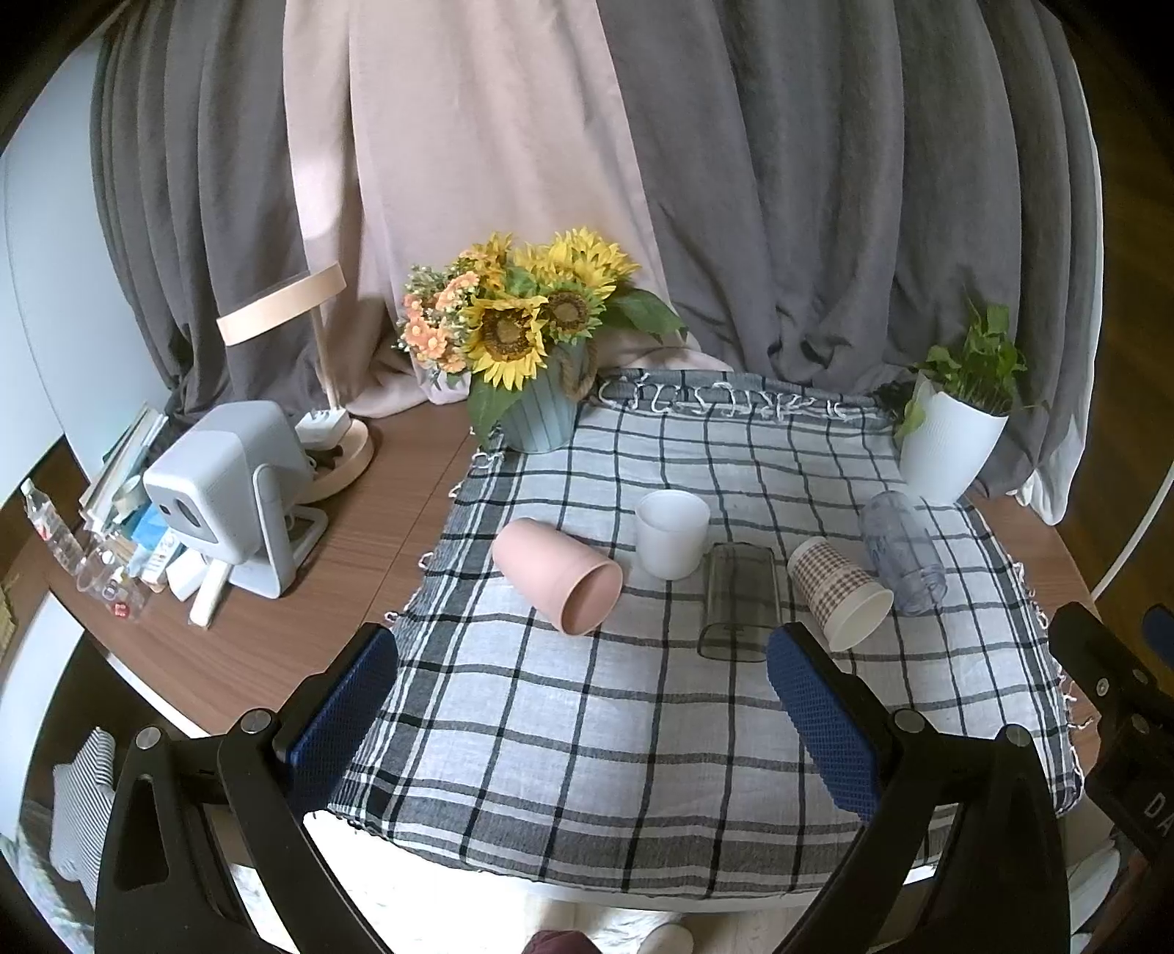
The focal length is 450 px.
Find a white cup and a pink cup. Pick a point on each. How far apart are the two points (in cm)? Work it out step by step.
White cup: pixel (670, 531), depth ≈ 37.5 cm
Pink cup: pixel (557, 579), depth ≈ 34.7 cm
Gap across the image ≈ 10.0 cm
Depth gap = 37.5 - 34.7 = 2.8 cm
Total distance = √(gap across the image² + depth gap²) = √(10.0² + 2.8²) = 10.4 cm
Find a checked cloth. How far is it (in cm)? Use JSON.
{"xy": [587, 734], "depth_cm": 31.1}
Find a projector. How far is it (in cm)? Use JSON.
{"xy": [227, 500], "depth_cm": 33.1}
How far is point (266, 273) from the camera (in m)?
0.548
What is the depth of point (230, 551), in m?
0.343
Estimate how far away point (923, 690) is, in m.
0.293
